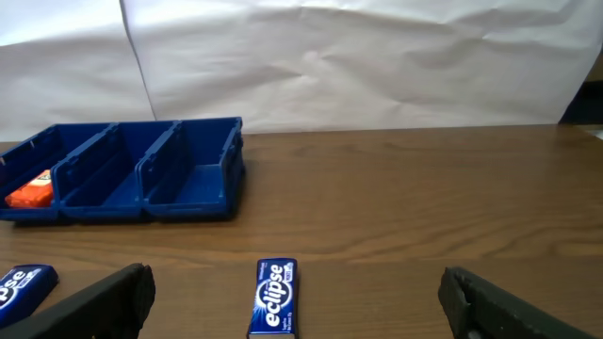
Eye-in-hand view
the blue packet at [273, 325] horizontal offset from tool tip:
left 2.1 centimeters
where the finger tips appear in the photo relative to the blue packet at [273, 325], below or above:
above
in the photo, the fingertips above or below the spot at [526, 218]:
below
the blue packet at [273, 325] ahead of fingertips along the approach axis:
7.1 centimeters
